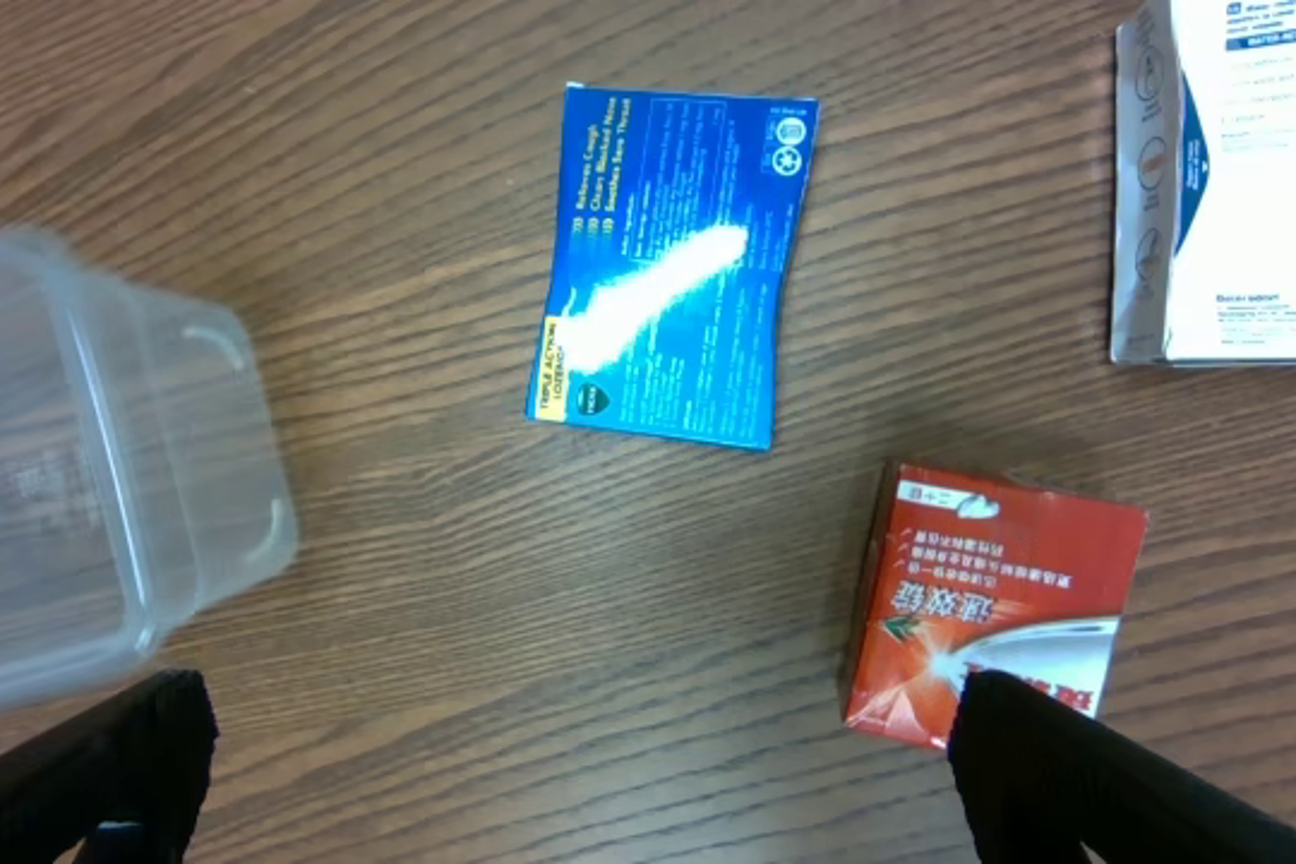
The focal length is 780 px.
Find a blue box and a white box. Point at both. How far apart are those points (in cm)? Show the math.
Blue box: pixel (682, 181), depth ≈ 24.8 cm
White box: pixel (1232, 68), depth ≈ 21.2 cm
Gap across the image ≈ 14.7 cm
Depth gap = 24.8 - 21.2 = 3.6 cm
Total distance = √(gap across the image² + depth gap²) = √(14.7² + 3.6²) = 15.1 cm
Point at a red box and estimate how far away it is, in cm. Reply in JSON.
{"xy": [997, 577], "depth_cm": 23.3}
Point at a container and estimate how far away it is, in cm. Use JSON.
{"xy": [54, 495], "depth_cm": 34.2}
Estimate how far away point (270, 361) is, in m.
0.315
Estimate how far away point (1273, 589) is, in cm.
24.4
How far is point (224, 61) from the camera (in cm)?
31.5
